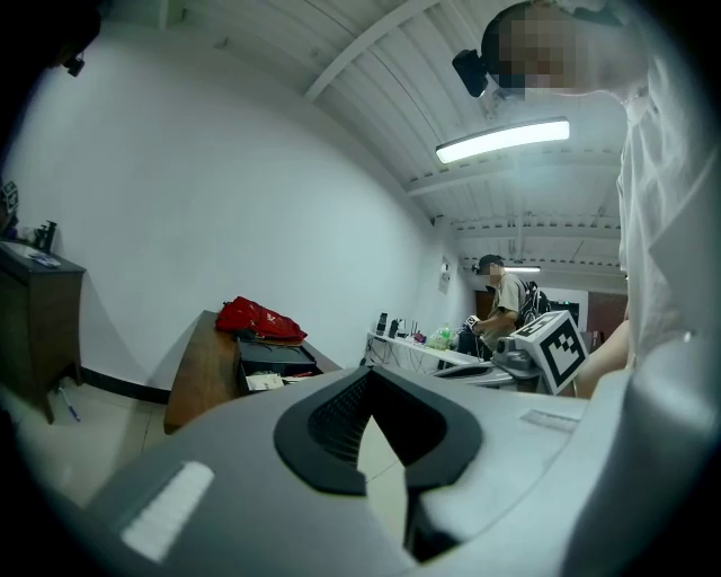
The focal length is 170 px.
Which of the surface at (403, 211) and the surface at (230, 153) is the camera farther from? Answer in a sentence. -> The surface at (403, 211) is the more distant one.
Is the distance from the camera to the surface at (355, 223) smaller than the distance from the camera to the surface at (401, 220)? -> yes
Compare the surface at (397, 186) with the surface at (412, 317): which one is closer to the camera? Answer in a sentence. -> The surface at (397, 186) is in front.
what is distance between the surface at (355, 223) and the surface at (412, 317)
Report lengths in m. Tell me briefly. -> Around 1.64 metres.
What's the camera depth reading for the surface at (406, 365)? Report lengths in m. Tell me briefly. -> Looks like 2.15 metres.
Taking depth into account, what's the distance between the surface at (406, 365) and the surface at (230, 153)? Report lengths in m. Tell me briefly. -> 2.80 metres or so.
